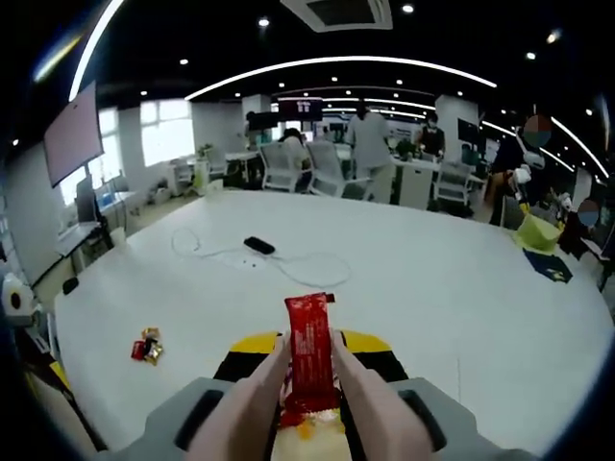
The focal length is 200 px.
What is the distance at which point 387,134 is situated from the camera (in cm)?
189.0

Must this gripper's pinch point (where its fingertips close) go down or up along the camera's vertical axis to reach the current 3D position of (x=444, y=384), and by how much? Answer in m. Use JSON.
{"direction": "down", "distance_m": 0.176}

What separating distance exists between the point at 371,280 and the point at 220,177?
380.7 centimetres

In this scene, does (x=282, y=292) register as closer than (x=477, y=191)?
Yes

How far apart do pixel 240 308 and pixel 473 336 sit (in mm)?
474

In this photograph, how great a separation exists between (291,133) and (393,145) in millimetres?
1739

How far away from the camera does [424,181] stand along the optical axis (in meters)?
2.236

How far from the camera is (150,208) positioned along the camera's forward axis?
135.85 inches

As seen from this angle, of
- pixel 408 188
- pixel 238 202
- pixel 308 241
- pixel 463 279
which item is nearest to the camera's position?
pixel 463 279

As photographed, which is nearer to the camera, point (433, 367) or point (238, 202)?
point (433, 367)

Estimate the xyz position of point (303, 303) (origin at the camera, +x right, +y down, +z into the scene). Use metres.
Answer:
(-0.005, 0.045, 0.137)

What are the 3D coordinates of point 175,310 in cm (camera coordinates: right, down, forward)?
(-29.5, 15.8, 35.3)

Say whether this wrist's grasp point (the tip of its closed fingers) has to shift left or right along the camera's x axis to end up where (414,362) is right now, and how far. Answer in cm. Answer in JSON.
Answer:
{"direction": "right", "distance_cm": 15.8}

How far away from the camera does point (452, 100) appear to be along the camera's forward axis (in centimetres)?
327.0

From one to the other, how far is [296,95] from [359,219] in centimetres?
624.4

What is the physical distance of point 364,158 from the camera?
200.9 cm

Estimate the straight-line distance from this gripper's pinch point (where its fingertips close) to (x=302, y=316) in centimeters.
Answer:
1.7

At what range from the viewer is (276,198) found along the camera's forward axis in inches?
38.85

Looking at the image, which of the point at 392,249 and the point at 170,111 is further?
the point at 170,111

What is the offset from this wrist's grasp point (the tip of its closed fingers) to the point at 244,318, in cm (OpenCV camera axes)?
(-13.8, 9.9, 22.8)

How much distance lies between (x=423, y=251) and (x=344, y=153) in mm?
1939

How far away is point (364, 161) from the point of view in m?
2.021

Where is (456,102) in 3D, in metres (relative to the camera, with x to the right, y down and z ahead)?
(3.597, -3.353, 3.174)

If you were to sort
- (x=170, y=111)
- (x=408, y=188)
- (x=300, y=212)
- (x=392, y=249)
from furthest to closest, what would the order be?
(x=170, y=111) → (x=408, y=188) → (x=300, y=212) → (x=392, y=249)

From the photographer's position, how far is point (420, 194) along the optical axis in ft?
7.637

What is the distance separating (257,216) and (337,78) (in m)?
5.401

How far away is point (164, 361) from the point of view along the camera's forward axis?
0.795 feet
